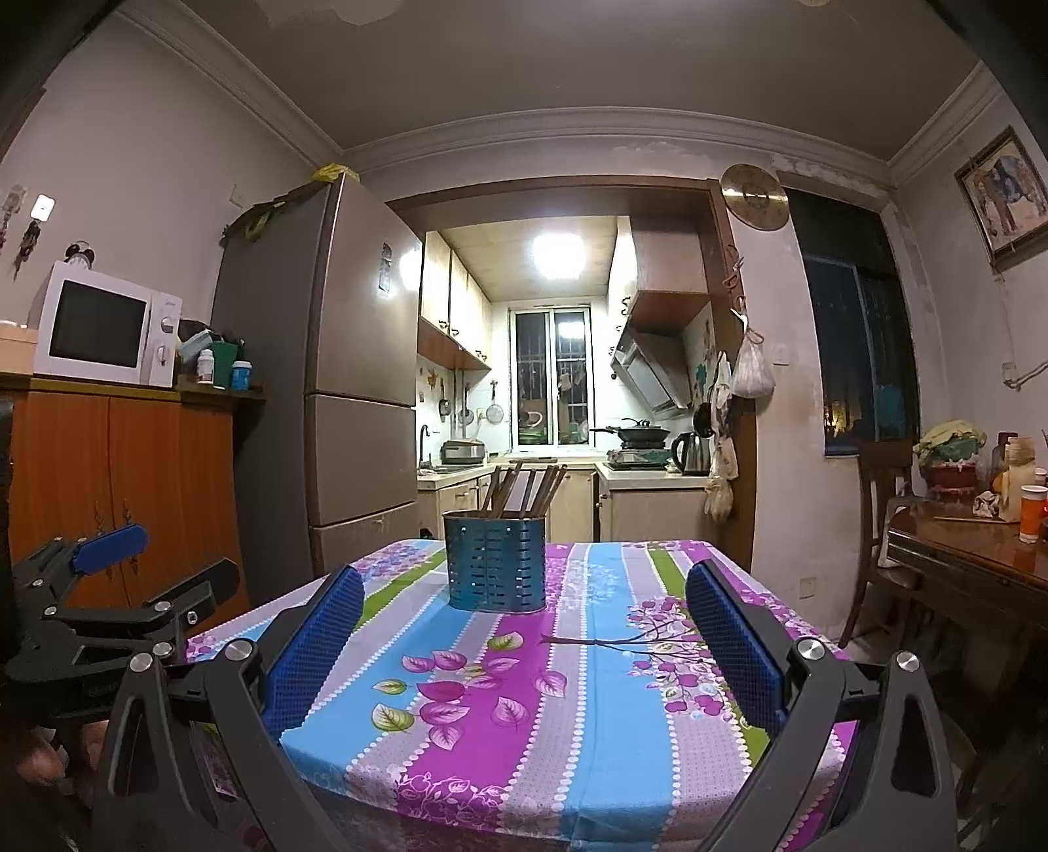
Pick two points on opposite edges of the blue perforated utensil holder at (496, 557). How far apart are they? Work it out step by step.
True size ≈ 14.1 cm
Edge pixels: (447, 561), (544, 561)
Size in pixels = 544 - 447 = 97 px
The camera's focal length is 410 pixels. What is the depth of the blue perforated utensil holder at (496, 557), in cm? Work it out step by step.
Depth = focal length × true size / size in pixels = 410 × 14.1 / 97 = 59.6 cm
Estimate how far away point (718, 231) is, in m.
1.415
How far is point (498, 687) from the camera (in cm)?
35.0
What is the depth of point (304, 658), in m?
0.077
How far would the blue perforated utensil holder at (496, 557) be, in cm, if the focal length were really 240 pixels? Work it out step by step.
Depth = focal length × true size / size in pixels = 240 × 14.1 / 97 = 34.9 cm
